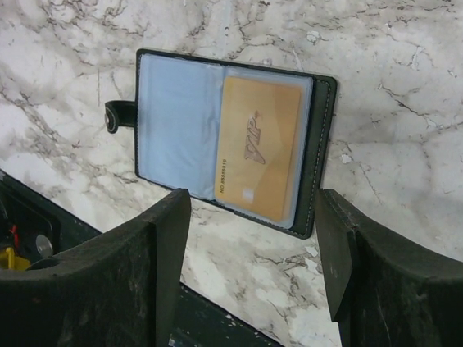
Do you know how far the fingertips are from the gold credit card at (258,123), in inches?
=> Roughly 3.2 inches.
